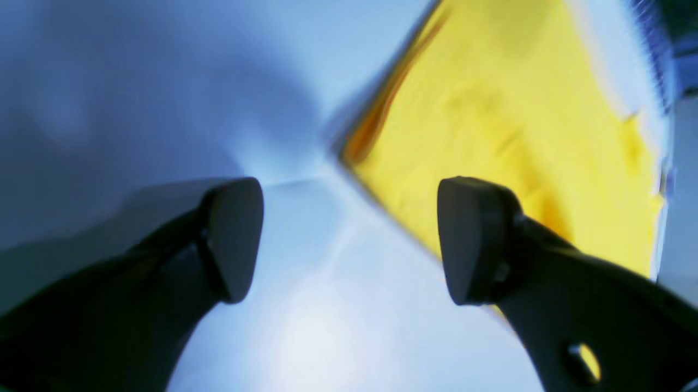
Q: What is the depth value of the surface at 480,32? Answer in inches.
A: 9.6 inches
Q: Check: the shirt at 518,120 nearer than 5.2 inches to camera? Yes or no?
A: no
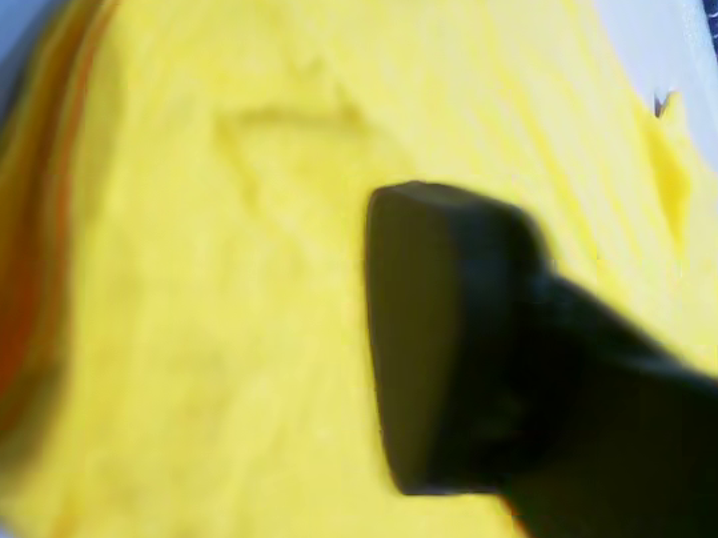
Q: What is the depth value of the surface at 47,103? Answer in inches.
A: 4.0 inches
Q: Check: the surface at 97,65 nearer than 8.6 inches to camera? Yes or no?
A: yes
